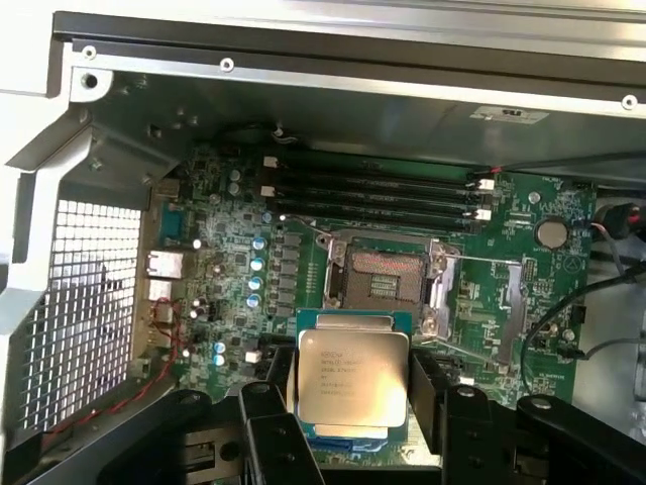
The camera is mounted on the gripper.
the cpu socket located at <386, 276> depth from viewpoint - 284 millimetres
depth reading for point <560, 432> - 87 millimetres
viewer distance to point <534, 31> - 135 millimetres
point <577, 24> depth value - 134 millimetres
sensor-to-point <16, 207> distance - 159 millimetres
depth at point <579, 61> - 133 millimetres
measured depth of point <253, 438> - 82 millimetres
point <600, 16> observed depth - 135 millimetres
